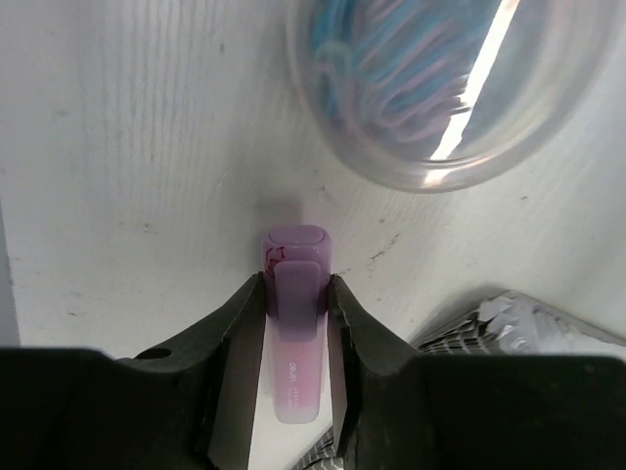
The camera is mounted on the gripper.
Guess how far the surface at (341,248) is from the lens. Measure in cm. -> 15.4 cm
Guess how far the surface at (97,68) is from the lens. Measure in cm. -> 11.1 cm
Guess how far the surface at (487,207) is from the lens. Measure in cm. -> 14.9 cm
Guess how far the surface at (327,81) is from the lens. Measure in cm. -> 11.8 cm
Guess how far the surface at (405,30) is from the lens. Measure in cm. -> 11.2 cm
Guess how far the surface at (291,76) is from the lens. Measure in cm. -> 11.7 cm
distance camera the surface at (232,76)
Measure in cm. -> 11.5 cm
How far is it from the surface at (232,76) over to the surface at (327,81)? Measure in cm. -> 2.9 cm
